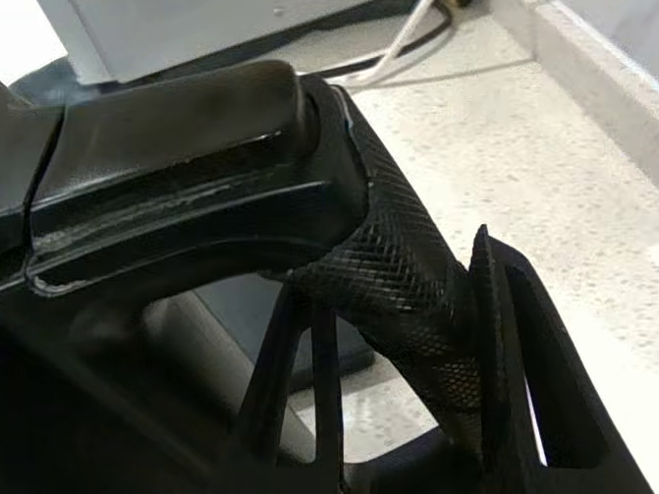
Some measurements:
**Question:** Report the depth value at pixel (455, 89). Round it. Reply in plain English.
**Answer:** Measured from the camera, pixel (455, 89) is 49 cm away.

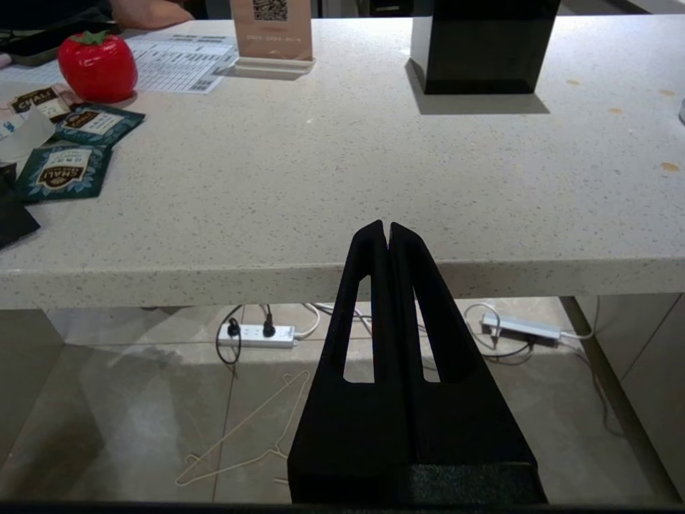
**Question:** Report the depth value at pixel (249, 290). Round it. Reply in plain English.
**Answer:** Measured from the camera, pixel (249, 290) is 34 cm away.

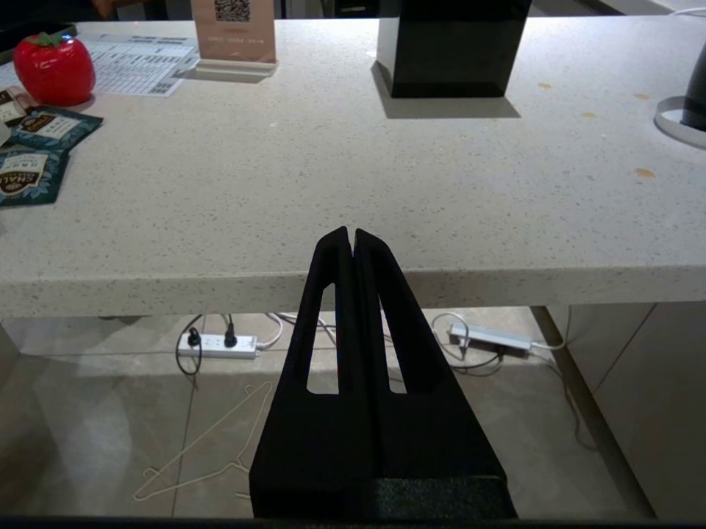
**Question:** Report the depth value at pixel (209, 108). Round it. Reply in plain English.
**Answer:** Measured from the camera, pixel (209, 108) is 52 cm away.

